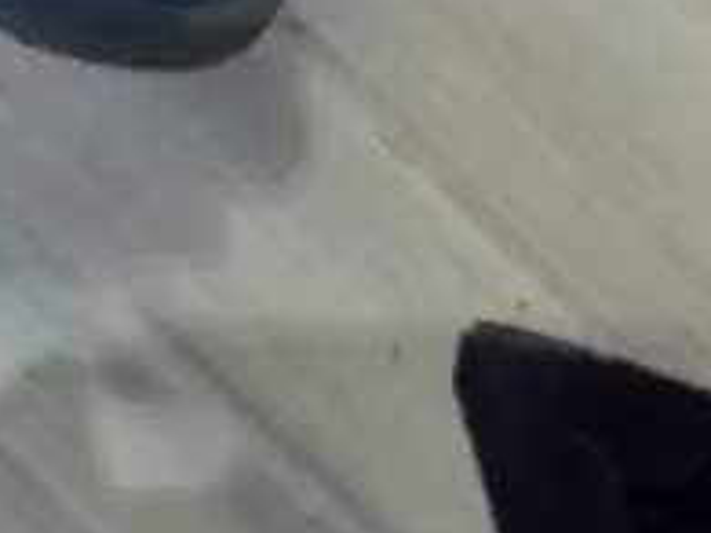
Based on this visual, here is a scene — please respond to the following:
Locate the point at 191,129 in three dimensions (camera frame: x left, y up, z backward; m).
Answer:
(0.048, 0.040, -0.390)

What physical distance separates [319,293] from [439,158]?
0.053 meters

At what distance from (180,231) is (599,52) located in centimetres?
13.3

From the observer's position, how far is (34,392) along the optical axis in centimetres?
38.5

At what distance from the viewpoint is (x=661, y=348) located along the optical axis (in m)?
0.411

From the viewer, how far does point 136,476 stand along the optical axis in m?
0.390

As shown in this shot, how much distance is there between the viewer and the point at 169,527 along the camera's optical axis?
1.284 feet

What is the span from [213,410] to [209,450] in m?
0.012

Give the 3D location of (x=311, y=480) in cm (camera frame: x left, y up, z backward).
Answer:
(1.4, -6.3, -39.7)

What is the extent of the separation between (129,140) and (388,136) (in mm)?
76

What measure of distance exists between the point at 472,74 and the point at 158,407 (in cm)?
13.4

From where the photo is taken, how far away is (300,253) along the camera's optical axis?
1.296 feet

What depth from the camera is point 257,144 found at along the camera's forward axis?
39.3 cm

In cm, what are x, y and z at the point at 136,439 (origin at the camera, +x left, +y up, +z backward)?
(6.5, -5.1, -39.0)

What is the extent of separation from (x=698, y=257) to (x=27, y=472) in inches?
8.15

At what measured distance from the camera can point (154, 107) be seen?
38.8 cm

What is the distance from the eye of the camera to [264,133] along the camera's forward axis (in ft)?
1.289

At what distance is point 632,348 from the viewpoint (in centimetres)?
41.0
